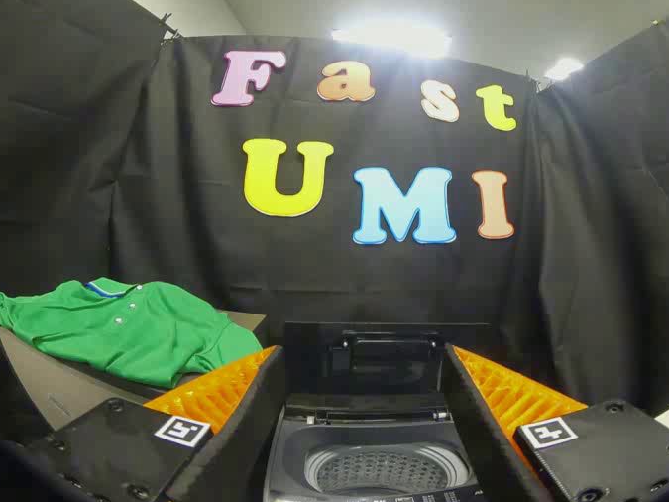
<question>How far does the green polo shirt near column 127, row 328 sit from the spot at pixel column 629, row 219?</question>
<answer>Around 50.0 inches</answer>
<question>the camera and the spot at pixel column 540, row 215 more than 30 inches apart? (Y/N)</question>
<answer>Y</answer>
<question>What's the distance to the green polo shirt near column 127, row 328 from the camera position?</question>
<answer>Around 13.0 inches</answer>
